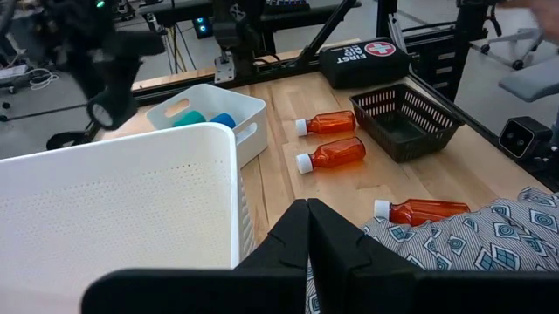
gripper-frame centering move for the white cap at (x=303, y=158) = right 2cm, down 9cm
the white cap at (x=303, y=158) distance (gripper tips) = 33cm
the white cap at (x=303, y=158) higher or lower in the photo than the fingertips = higher
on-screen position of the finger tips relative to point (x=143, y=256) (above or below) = above
